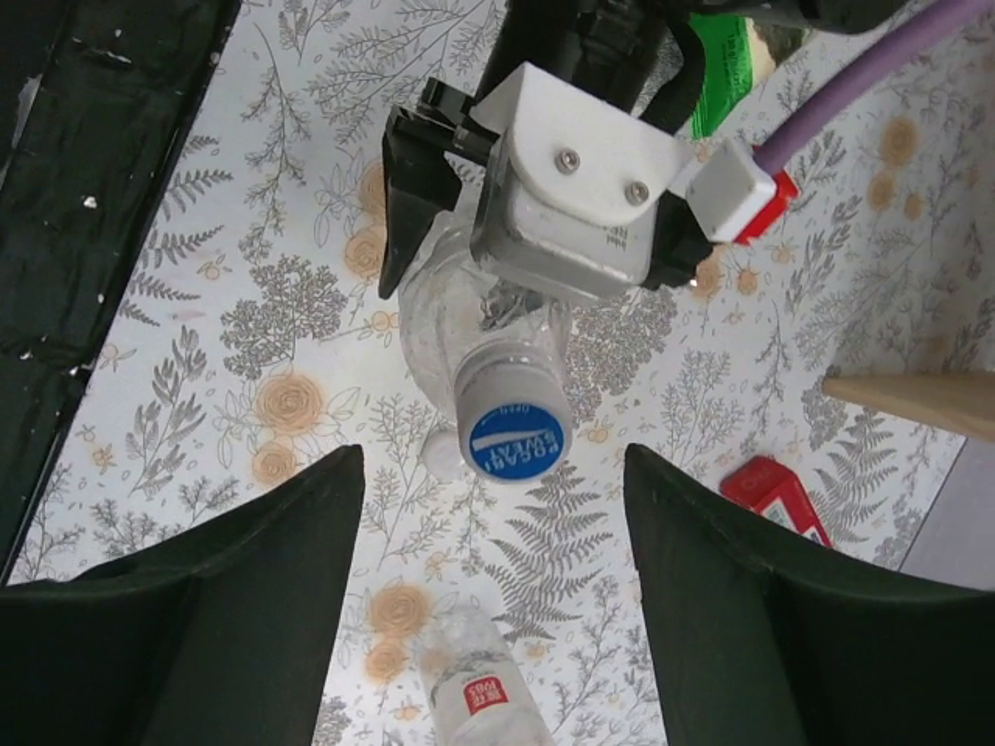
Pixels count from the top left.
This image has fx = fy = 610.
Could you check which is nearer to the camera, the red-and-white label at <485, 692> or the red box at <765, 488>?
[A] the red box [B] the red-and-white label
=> B
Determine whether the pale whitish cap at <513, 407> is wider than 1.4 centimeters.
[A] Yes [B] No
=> A
